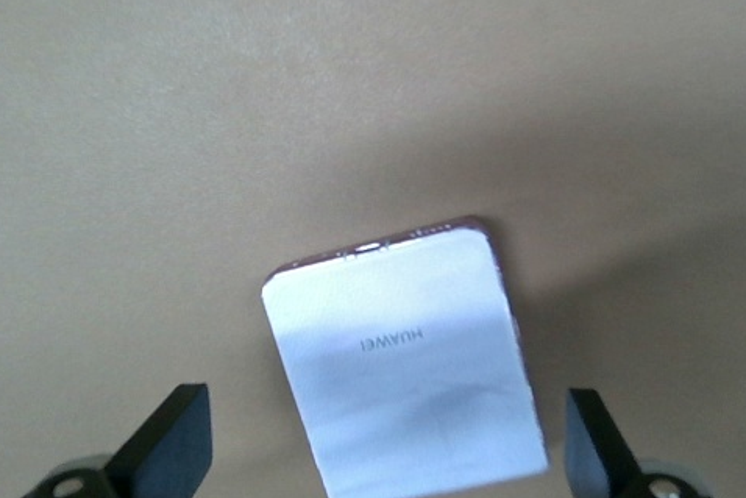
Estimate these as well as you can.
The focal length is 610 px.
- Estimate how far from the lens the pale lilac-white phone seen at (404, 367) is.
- 187 millimetres
